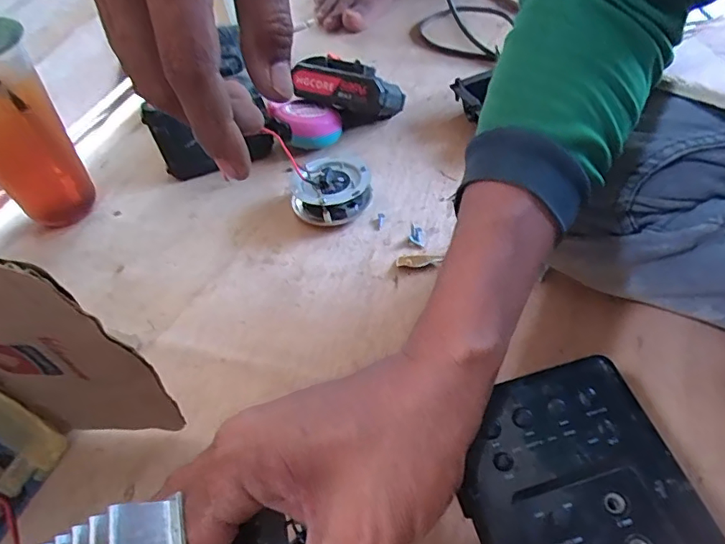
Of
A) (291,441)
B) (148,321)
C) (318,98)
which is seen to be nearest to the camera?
(291,441)

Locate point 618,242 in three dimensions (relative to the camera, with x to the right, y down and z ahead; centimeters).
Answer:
(16.5, -1.9, 32.4)

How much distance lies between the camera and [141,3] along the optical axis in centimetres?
22.2

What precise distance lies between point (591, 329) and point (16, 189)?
486 millimetres

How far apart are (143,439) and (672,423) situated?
0.34m

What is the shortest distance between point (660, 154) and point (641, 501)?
199mm

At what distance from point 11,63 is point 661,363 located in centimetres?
50.9

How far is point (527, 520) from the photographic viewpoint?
0.799 ft

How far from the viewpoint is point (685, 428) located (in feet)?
1.03

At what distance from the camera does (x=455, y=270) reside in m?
0.23

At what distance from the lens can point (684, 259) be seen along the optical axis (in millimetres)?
319

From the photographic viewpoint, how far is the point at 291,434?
0.18 meters

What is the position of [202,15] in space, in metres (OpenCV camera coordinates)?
(-0.065, -0.105, 0.227)

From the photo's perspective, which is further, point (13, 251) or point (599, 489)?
point (13, 251)

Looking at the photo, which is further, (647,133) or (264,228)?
(264,228)

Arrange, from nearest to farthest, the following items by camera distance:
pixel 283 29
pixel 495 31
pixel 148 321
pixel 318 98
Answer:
pixel 283 29, pixel 148 321, pixel 318 98, pixel 495 31

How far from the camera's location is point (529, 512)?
24.6 cm

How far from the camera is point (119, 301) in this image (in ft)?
1.43

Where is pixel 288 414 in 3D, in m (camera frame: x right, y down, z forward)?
(-0.026, 0.051, 0.187)

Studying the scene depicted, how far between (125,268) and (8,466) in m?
0.19

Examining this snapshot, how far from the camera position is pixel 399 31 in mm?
763

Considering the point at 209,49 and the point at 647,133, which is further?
the point at 647,133

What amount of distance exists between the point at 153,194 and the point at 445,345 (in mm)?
411
